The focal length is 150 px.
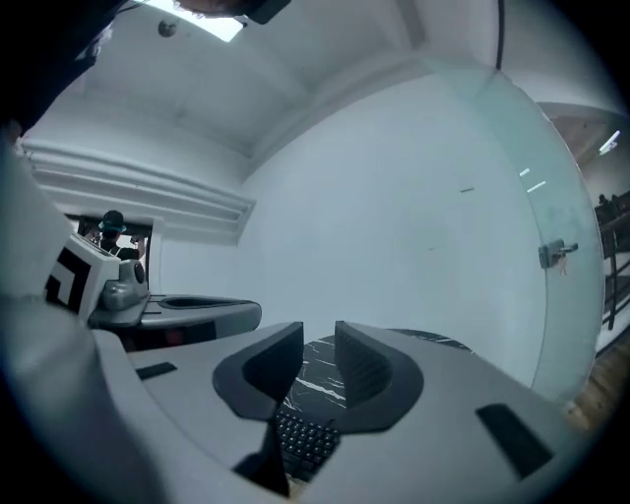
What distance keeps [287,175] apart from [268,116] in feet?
4.50

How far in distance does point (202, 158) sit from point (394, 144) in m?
2.27

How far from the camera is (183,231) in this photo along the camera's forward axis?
4.405 ft

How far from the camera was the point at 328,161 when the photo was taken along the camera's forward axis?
1.13m

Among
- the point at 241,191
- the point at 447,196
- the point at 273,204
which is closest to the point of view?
the point at 447,196

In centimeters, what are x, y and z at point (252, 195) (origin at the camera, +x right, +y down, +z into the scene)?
(-84.1, -69.6, 175.1)

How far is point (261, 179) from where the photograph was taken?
5.499 feet

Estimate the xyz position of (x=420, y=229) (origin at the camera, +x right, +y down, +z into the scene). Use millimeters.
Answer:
(572, -112, 733)

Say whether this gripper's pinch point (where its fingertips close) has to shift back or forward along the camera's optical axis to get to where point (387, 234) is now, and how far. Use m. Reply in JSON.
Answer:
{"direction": "forward", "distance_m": 0.735}

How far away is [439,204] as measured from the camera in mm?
677

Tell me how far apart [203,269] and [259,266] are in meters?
0.70

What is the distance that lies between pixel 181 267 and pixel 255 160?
1839 mm

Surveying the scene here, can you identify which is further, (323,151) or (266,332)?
(323,151)

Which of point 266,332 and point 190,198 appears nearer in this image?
point 266,332

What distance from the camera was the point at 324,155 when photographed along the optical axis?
1.16m

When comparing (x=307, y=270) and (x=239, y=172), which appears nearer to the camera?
(x=307, y=270)

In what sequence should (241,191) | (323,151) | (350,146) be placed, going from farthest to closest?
(241,191)
(323,151)
(350,146)

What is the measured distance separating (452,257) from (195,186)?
2091mm

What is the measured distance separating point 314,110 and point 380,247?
73.82 inches

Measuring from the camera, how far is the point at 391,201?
83.8 cm

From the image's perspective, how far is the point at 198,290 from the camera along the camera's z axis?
4.503 feet

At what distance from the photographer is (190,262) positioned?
1.36m

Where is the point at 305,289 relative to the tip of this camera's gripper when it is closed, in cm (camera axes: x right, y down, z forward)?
(-9.3, 26.4, 104.2)

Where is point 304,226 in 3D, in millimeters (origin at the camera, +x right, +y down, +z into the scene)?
(-112, -189, 1209)

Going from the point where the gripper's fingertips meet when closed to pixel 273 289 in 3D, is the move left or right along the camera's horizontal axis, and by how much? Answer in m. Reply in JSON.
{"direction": "left", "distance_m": 0.426}

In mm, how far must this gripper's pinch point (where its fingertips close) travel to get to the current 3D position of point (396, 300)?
845

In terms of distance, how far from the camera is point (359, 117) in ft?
3.23
